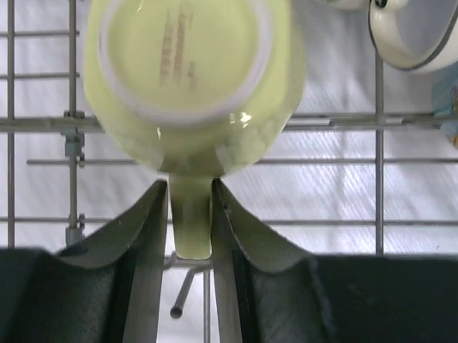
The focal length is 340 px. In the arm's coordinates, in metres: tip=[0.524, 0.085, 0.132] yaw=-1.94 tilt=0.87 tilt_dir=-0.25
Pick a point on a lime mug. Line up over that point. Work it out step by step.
Lime mug: at (192, 51)
Going straight down, the gripper lands at: (187, 185)
Gap right in the picture ~ 0.009 m
Gap up in the picture ~ 0.046 m
Picture right, in the arm's axes = (cos(yaw), sin(yaw)) = (cos(-1.94), sin(-1.94)) = (-0.361, -0.933)
Picture up, in the arm's axes = (-sin(yaw), cos(yaw)) = (0.933, -0.361)
Move = gap right * picture right + gap up * picture up = 0.009 * (-0.361, -0.933) + 0.046 * (0.933, -0.361) = (0.040, -0.025) m
Target = tip + move = (0.524, 0.085) + (0.040, -0.025) = (0.564, 0.060) m
Distance to move = sqrt(0.040**2 + (-0.025)**2) = 0.047 m
Lined up to begin with (within 0.02 m)? 0.047 >= 0.02, so no
